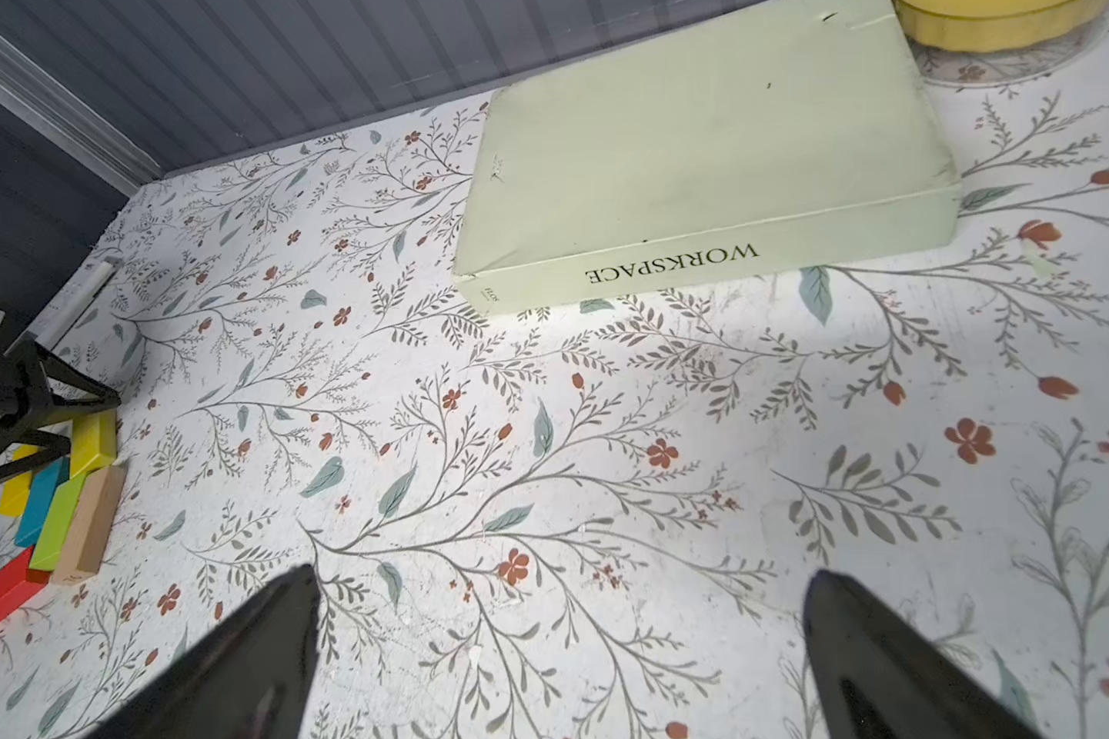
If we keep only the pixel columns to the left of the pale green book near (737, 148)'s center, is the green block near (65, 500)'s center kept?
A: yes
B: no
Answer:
A
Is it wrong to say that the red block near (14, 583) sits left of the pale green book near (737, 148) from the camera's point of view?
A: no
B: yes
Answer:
A
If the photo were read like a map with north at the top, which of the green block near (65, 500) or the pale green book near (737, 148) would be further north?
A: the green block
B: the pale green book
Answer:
B
